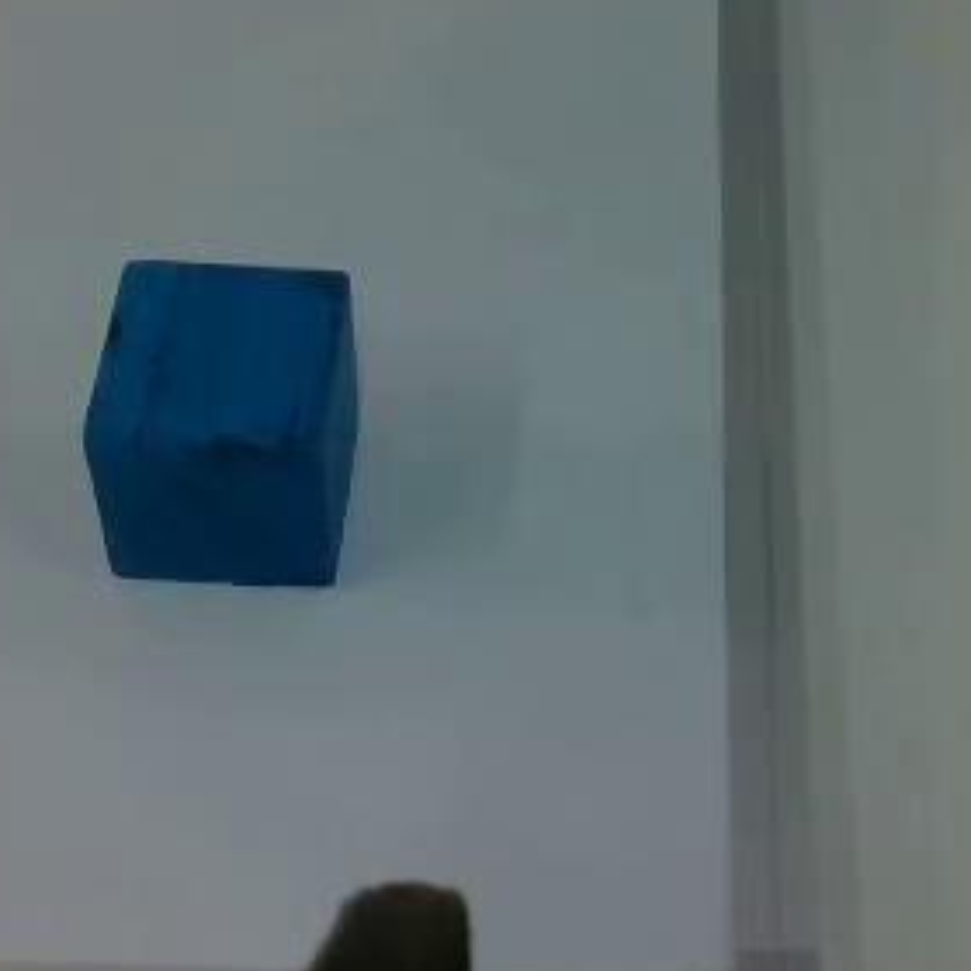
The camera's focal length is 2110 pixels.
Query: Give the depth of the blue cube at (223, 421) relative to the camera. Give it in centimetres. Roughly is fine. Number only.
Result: 43
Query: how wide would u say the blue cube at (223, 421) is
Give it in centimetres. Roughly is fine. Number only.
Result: 6
